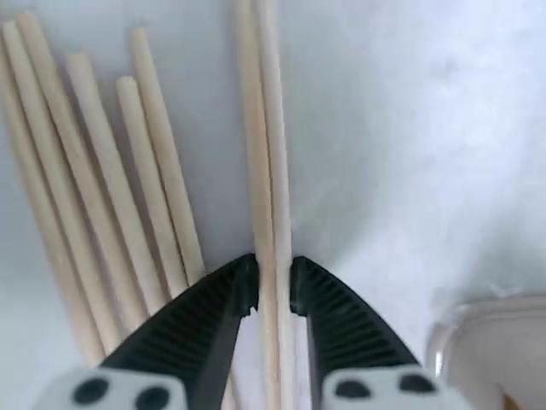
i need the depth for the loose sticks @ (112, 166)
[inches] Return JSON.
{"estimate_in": 4.8}
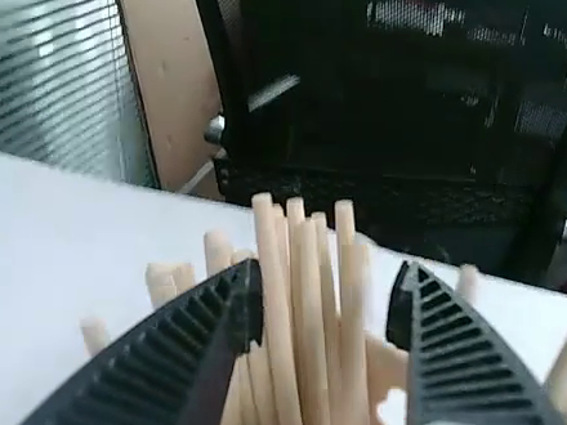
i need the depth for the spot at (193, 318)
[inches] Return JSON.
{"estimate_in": 4.5}
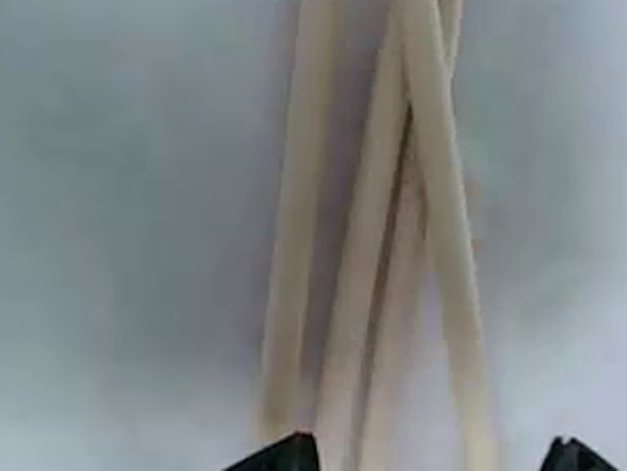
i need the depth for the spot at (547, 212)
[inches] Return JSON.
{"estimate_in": 6.3}
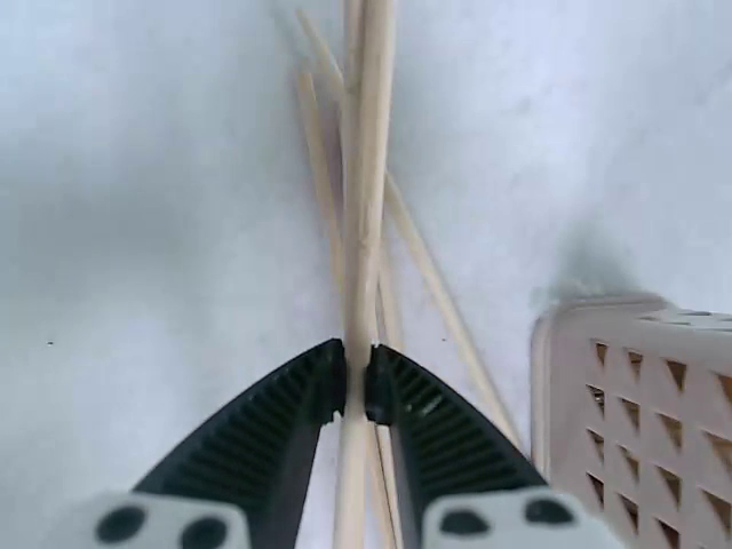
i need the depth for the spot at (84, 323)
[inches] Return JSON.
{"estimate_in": 6.3}
